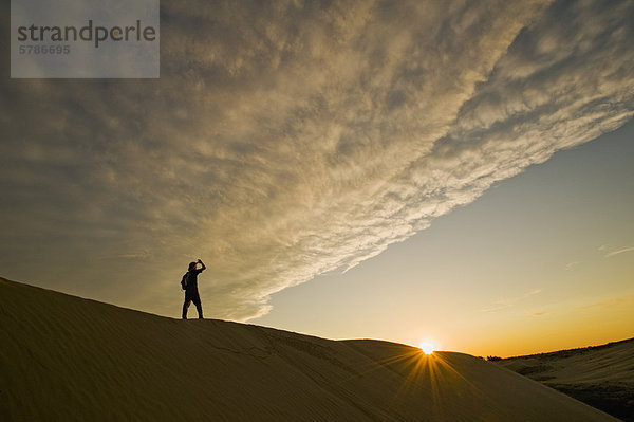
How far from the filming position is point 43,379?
13.3ft

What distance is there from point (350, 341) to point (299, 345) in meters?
3.63

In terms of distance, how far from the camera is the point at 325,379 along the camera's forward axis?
8680 mm

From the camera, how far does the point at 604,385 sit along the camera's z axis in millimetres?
18266

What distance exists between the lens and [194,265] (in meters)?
10.8

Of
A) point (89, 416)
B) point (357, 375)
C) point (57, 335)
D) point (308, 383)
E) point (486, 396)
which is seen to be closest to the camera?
point (89, 416)

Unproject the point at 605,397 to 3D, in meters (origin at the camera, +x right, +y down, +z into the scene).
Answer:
(12.95, 8.33, 15.90)

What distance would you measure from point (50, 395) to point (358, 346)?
10482 mm

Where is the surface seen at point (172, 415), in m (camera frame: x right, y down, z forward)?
(-1.87, 2.64, 4.59)

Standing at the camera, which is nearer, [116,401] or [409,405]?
[116,401]

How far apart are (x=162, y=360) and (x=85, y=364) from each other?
51.6 inches

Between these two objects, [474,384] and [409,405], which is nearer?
[409,405]

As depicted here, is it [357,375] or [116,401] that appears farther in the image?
[357,375]

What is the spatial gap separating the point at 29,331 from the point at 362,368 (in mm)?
8476

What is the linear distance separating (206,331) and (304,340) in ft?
13.1

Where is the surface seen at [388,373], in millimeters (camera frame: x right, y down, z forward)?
(2189, 4994, 10891)

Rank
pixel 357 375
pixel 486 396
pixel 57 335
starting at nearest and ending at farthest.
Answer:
pixel 57 335
pixel 357 375
pixel 486 396

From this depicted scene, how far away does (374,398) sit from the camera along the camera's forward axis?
28.6 feet

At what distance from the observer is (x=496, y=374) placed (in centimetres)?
1451

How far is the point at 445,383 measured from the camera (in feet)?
38.2

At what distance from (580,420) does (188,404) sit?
43.1 feet

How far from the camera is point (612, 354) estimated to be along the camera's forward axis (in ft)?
93.8

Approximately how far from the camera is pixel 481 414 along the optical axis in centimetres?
1012
